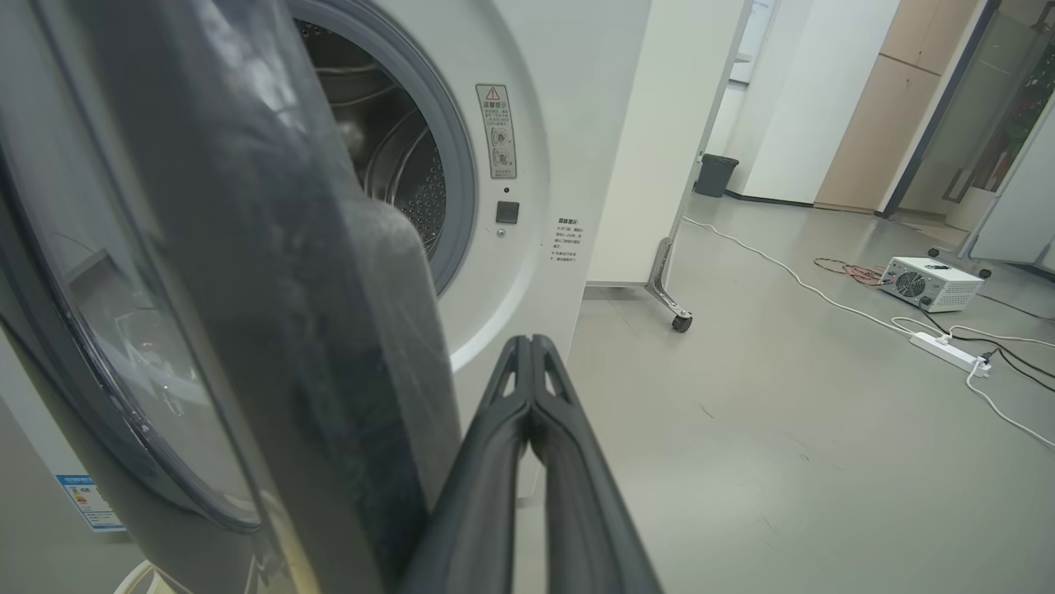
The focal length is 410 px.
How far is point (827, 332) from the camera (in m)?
1.345
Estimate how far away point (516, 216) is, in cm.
40.3
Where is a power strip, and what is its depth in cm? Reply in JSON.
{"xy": [947, 351], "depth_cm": 129.9}
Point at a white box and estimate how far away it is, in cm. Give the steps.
Location: (928, 284)
Opposite edges: (888, 266), (970, 301)
Span in pixels = √((970 - 888)² + (301 - 266)²) = 89 px
True span ≈ 35.7 cm
Depth = focal length · true span / span in pixels = 410 · 35.7 / 89 = 164.5 cm
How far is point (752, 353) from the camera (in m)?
1.153
